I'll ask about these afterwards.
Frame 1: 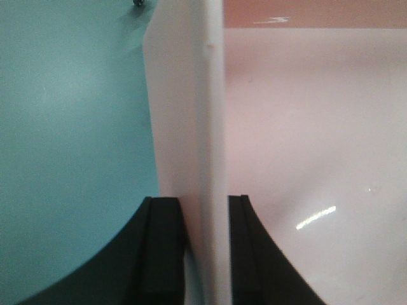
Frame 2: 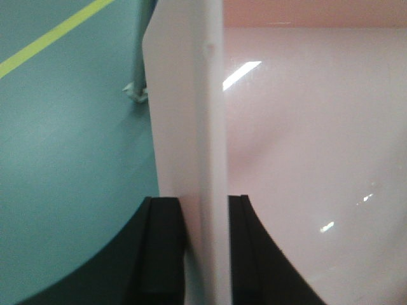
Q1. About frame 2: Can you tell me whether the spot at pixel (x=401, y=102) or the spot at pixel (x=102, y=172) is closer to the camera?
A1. The spot at pixel (x=401, y=102).

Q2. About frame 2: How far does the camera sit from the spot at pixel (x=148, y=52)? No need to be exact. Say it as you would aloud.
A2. Two hundred one millimetres.

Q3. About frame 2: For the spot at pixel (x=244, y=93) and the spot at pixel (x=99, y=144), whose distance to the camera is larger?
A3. The spot at pixel (x=99, y=144).

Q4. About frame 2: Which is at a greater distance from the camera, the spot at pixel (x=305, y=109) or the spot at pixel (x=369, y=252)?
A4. The spot at pixel (x=369, y=252).

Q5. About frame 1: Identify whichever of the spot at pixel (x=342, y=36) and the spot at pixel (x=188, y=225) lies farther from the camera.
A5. The spot at pixel (x=342, y=36).

